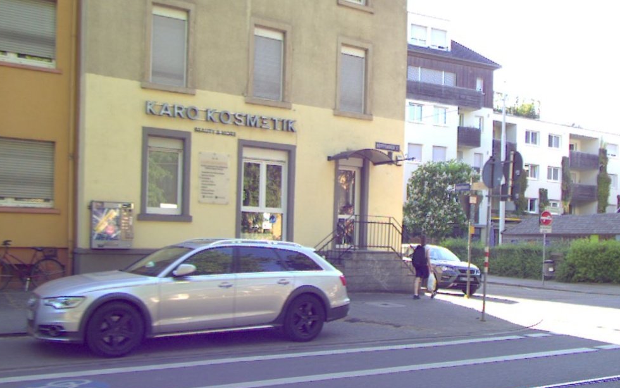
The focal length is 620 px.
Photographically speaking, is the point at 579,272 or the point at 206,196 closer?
the point at 206,196

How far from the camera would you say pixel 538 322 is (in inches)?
466

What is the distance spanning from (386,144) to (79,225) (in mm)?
8929

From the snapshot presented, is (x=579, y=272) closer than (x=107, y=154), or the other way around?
(x=107, y=154)

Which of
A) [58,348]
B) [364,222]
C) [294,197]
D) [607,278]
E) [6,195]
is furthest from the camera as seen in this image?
[607,278]

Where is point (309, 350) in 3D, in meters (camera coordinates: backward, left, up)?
(-8.35, 0.01, -2.04)

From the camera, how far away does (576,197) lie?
6069 cm

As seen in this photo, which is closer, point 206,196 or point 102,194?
point 102,194

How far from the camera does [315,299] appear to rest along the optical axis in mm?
9594

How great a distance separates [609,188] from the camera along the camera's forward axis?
60.6 meters

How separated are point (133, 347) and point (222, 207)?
7695 mm

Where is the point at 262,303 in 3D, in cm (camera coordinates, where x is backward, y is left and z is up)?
(-922, 71, -157)

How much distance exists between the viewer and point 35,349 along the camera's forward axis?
787 centimetres

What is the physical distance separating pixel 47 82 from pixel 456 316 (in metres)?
10.3

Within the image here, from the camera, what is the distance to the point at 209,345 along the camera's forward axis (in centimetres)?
846

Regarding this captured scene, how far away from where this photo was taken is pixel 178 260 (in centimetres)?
847

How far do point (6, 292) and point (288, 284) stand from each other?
642cm

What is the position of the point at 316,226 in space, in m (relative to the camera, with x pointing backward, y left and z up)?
(-17.07, -0.17, -0.86)

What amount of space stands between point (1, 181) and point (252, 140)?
233 inches

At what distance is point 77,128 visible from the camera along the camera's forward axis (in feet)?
46.5

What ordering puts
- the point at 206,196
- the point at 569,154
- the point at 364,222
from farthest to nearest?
the point at 569,154 → the point at 364,222 → the point at 206,196

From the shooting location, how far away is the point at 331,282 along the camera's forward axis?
9878 mm

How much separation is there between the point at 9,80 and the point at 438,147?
3645 centimetres
